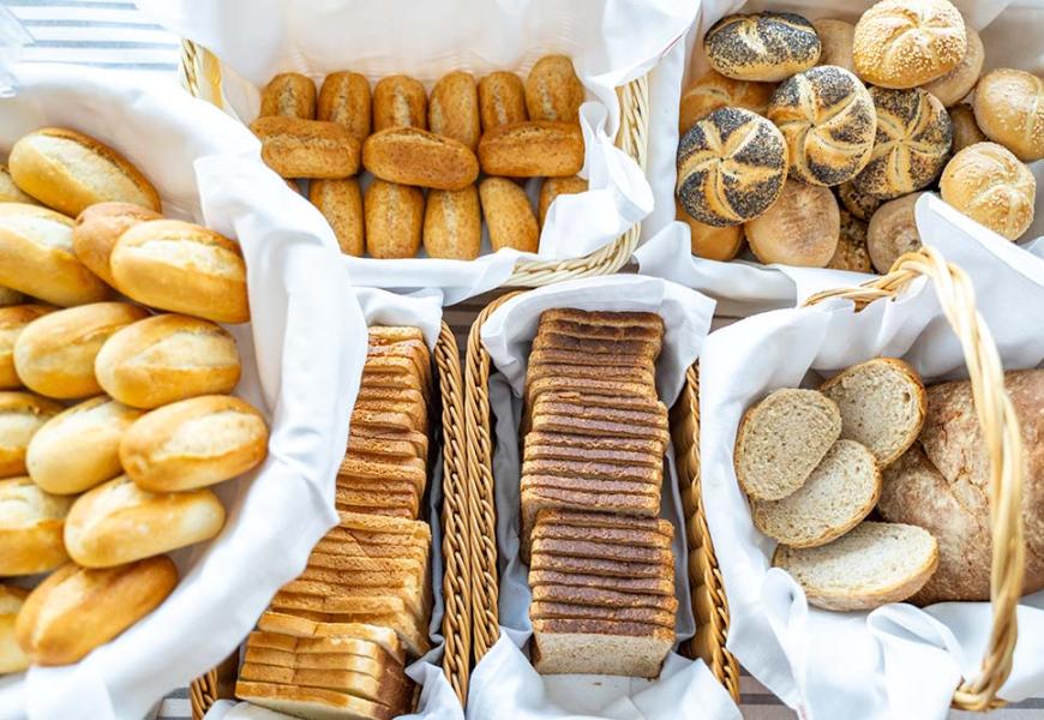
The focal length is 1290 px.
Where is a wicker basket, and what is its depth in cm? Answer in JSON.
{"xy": [527, 270], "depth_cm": 117.4}
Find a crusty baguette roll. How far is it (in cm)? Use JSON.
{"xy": [89, 607], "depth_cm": 84.8}
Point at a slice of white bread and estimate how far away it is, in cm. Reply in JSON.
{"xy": [863, 567], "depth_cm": 105.7}
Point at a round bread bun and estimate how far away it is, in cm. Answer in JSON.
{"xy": [761, 46], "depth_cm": 119.1}
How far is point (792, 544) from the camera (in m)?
1.079
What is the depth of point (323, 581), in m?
1.003
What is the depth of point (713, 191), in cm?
118.4
